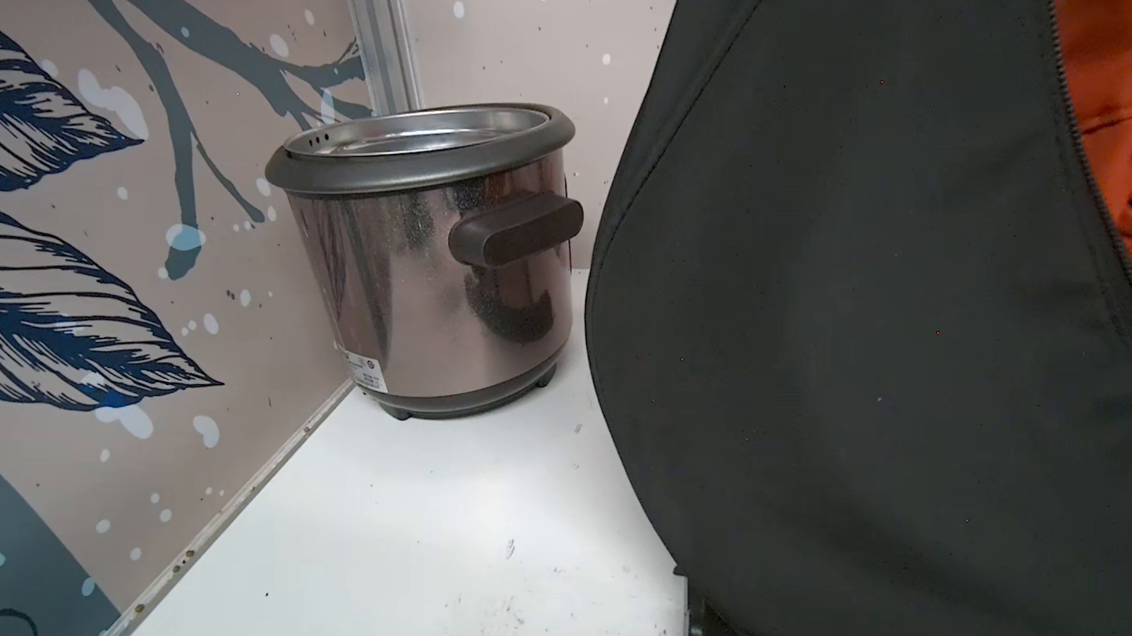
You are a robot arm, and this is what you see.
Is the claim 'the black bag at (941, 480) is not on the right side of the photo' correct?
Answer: No.
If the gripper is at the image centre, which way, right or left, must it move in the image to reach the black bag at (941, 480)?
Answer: Right.
